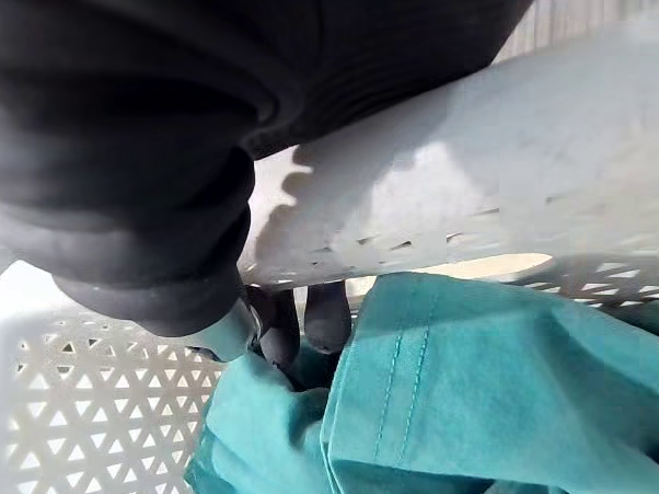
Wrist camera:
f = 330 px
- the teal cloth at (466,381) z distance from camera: 0.095 m
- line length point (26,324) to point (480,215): 0.160 m
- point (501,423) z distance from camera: 0.090 m
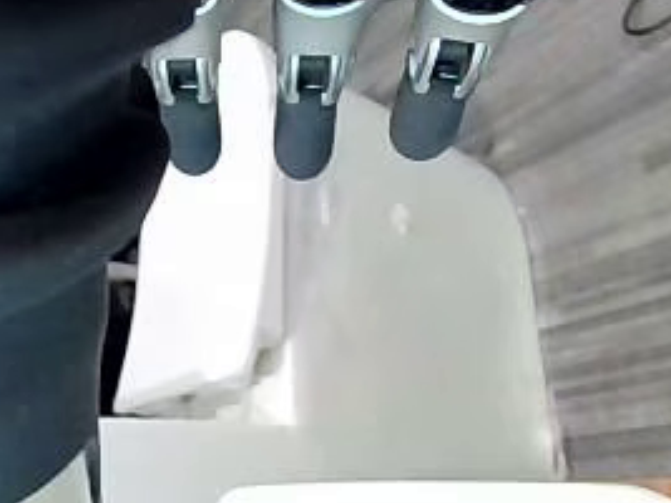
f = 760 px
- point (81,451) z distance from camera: 0.076 m
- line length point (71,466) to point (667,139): 0.897 m
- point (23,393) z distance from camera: 0.064 m
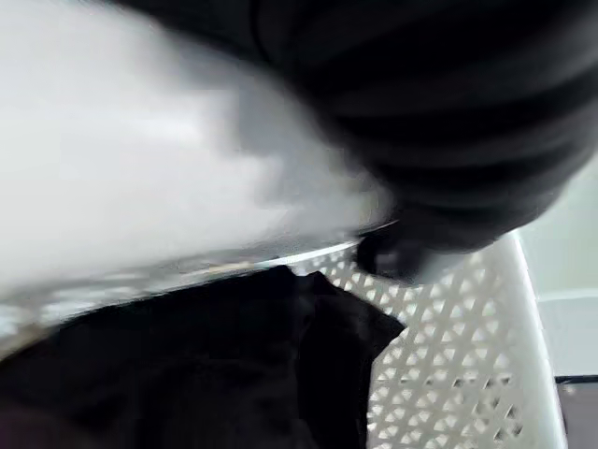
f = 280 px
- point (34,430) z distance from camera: 0.069 m
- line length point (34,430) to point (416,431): 0.188 m
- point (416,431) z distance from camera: 0.176 m
